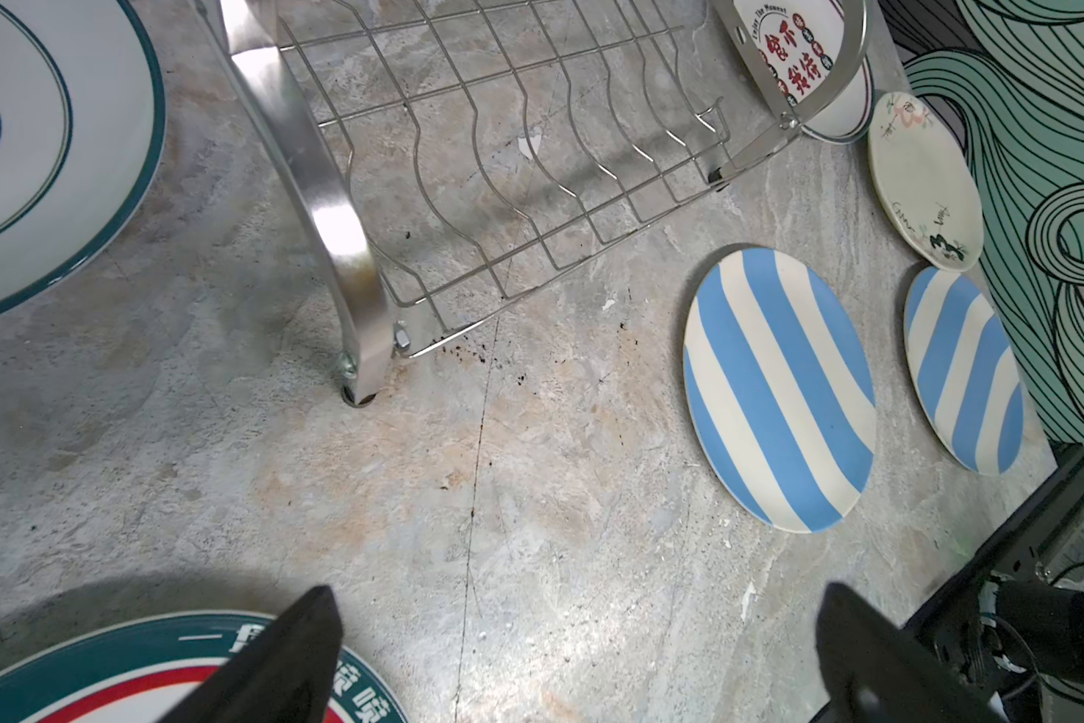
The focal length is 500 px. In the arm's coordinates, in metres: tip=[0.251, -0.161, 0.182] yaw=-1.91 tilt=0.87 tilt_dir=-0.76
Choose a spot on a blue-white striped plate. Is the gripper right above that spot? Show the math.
Blue-white striped plate: pixel (782, 402)
Spot straight below the gripper: (418, 534)
Gap right in the picture ≈ 0.266 m
Gap up in the picture ≈ 0.079 m
Picture right, in the arm's axes = (cos(yaw), sin(yaw)) = (cos(-1.91), sin(-1.91)) = (-0.333, -0.943)
Picture up, in the arm's axes = (-sin(yaw), cos(yaw)) = (0.943, -0.333)
Move = gap right × picture right + gap up × picture up = 0.266 × (-0.333, -0.943) + 0.079 × (0.943, -0.333) = (-0.014, -0.277) m
New position = tip + move = (0.251, -0.161) + (-0.014, -0.277) = (0.237, -0.438) m
Length of the move = √((-0.014)² + (-0.277)²) = 0.277 m
Lined up (within 0.02 m)? 0.277 ≥ 0.02, so no
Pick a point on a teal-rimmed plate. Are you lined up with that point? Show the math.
Teal-rimmed plate: pixel (76, 699)
Spot straight below the gripper: (418, 534)
Gap right in the picture ≈ -0.113 m
Gap up in the picture ≈ -0.045 m
Picture right, in the arm's axes = (cos(yaw), sin(yaw)) = (cos(-1.91), sin(-1.91)) = (-0.333, -0.943)
Picture up, in the arm's axes = (-sin(yaw), cos(yaw)) = (0.943, -0.333)
Move = gap right × picture right + gap up × picture up = -0.113 × (-0.333, -0.943) + (-0.045) × (0.943, -0.333) = (-0.005, 0.122) m
New position = tip + move = (0.251, -0.161) + (-0.005, 0.122) = (0.246, -0.039) m
Length of the move = √((-0.005)² + 0.122²) = 0.122 m
Lined up (within 0.02 m)? 0.122 ≥ 0.02, so no
